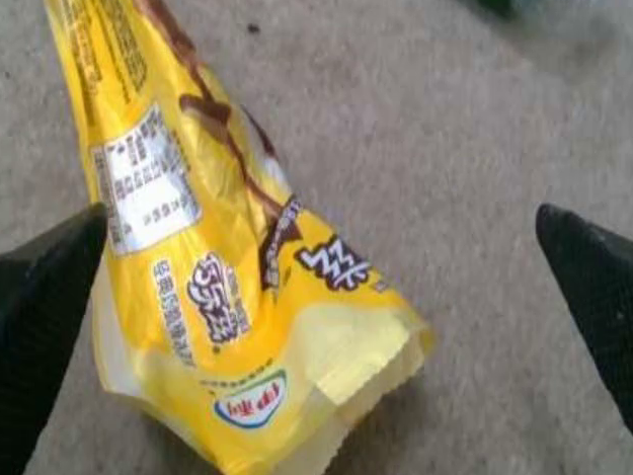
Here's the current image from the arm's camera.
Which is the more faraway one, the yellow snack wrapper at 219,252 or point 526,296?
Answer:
point 526,296
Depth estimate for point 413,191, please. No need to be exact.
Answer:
about 25 cm
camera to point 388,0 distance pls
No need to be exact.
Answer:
about 28 cm
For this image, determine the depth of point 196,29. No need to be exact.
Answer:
about 26 cm
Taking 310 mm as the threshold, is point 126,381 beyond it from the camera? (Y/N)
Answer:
N
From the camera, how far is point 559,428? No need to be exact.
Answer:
about 21 cm
